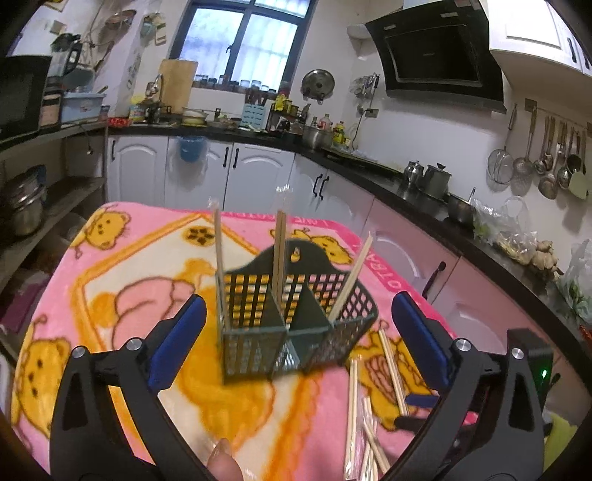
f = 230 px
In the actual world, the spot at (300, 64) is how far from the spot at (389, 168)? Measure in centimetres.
Best guess: 128.8 centimetres.
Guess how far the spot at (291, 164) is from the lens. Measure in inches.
Around 57.3 inches.
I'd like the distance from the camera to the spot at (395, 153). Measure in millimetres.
1339 millimetres, roughly.
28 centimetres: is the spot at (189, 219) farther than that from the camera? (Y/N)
Y
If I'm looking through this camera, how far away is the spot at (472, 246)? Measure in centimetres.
Maybe 40.6 centimetres.
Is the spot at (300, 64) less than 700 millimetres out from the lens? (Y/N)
N
